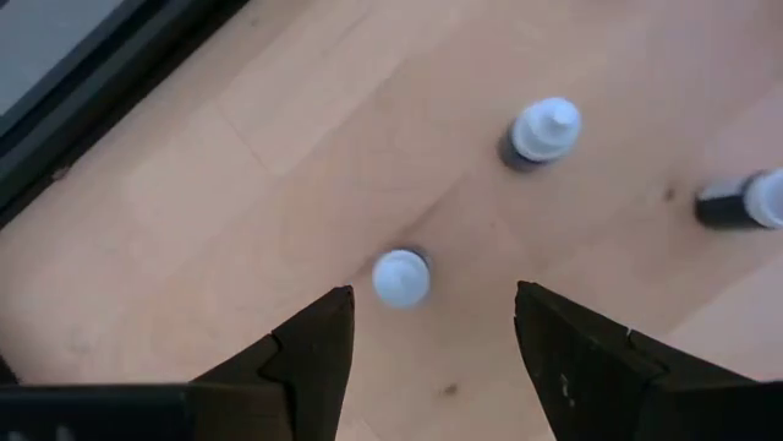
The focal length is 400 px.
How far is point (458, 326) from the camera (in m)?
0.144
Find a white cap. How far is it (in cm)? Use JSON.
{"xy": [400, 271], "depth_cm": 12.4}
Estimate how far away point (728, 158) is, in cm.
13.9
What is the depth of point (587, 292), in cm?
14.1
